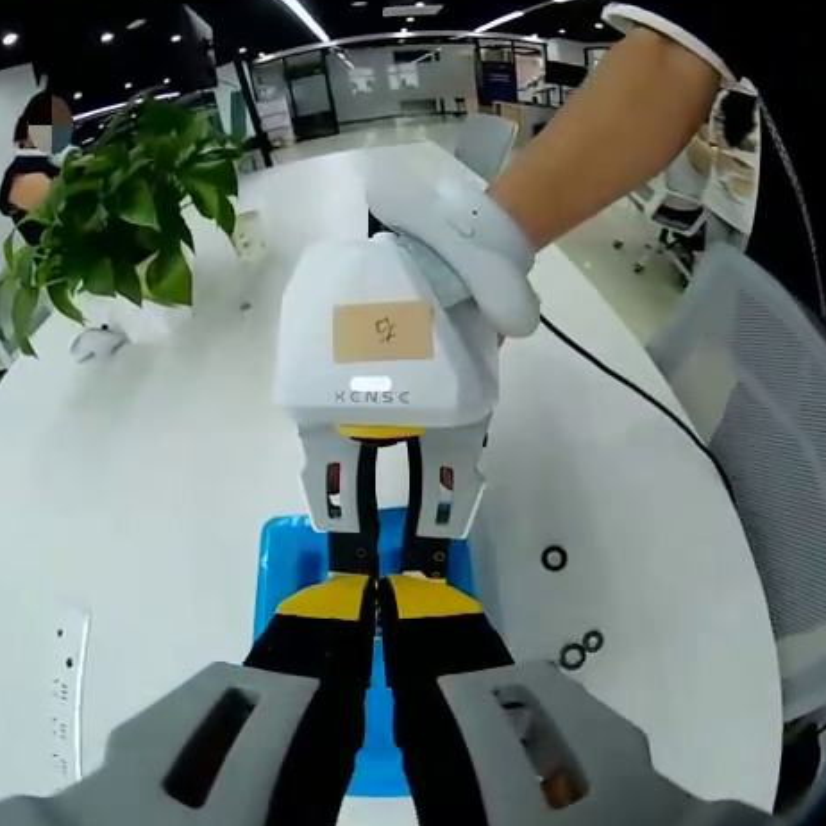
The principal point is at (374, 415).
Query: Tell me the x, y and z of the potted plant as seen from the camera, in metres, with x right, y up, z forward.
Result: [-0.267, 0.194, 0.276]
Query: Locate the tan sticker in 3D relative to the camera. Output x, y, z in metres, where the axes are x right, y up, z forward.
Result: [-0.001, 0.019, 0.096]
